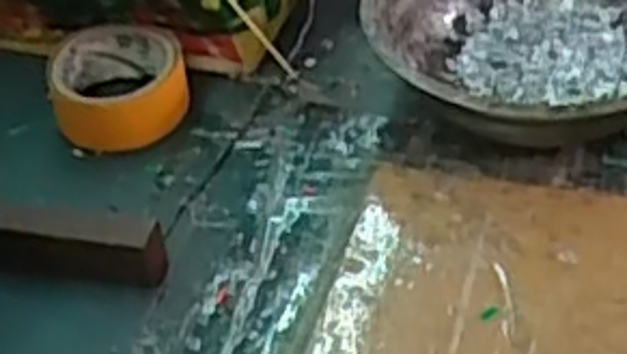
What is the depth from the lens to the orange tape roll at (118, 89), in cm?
48.2
